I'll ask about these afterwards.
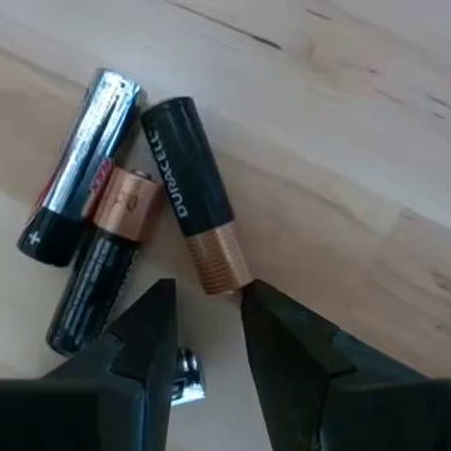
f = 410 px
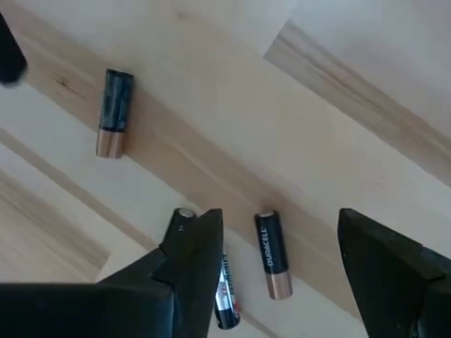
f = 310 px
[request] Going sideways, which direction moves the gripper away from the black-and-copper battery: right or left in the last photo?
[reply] right
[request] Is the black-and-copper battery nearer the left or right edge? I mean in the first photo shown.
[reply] left
